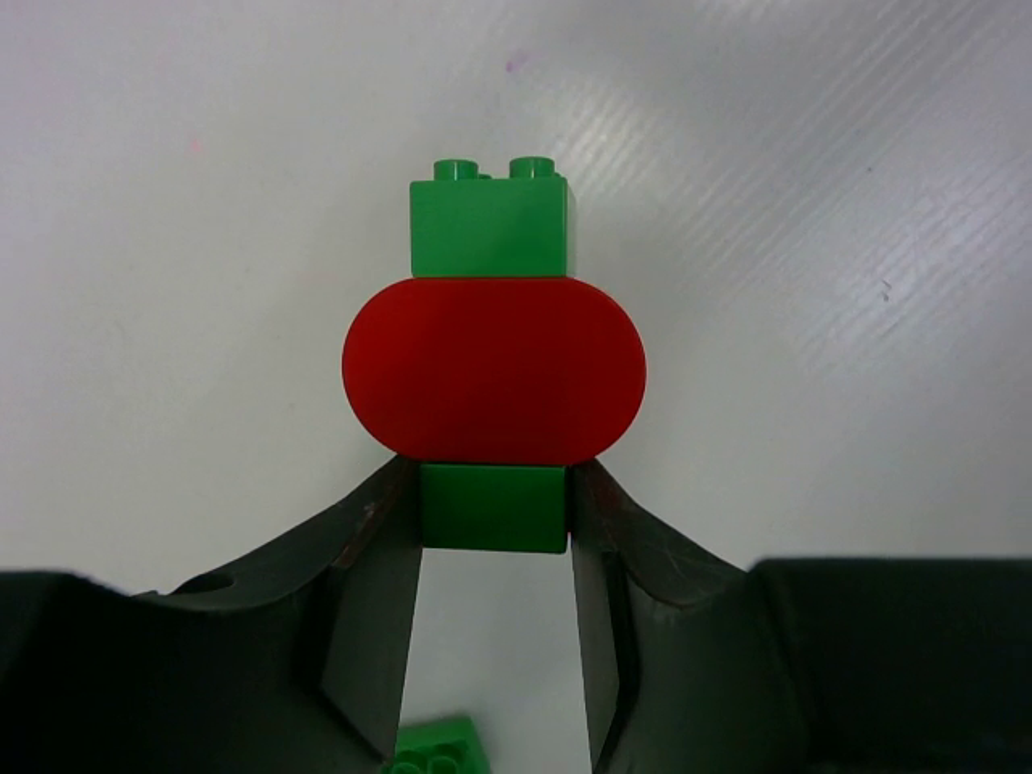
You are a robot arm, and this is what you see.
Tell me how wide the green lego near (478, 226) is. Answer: 1.7 cm or so.
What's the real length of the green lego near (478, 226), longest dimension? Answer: It measures roughly 3.0 cm.
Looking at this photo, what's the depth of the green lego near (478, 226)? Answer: Looks like 11.5 cm.
